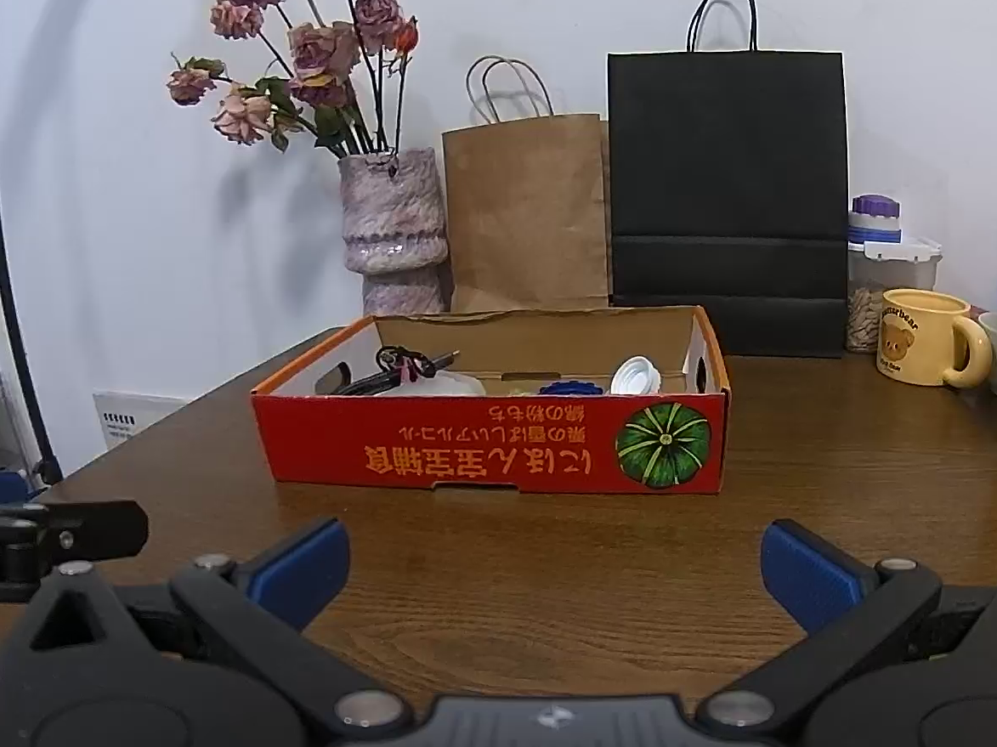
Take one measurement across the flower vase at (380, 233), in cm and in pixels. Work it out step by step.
Physical span ≈ 12.7 cm
Opposite edges: (343, 236), (445, 229)
Span in the image = √((445 - 343)² + (236 - 229)²) = 102 px
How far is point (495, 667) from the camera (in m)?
0.263
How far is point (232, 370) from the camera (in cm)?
102.3
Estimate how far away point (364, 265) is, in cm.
73.6
